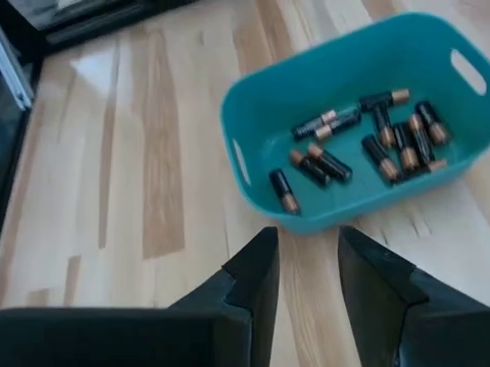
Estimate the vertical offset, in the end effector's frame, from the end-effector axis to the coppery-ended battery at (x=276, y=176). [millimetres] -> down: 45 mm
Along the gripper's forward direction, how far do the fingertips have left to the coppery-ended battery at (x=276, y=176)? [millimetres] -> 205 mm
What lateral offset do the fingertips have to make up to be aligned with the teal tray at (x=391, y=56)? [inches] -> right: 4 in
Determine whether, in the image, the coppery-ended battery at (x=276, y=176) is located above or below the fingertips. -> above
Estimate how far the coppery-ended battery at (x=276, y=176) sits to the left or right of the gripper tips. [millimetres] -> left: 12 mm
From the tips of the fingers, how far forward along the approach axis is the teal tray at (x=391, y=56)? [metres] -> 0.24 m
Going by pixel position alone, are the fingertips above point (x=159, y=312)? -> yes
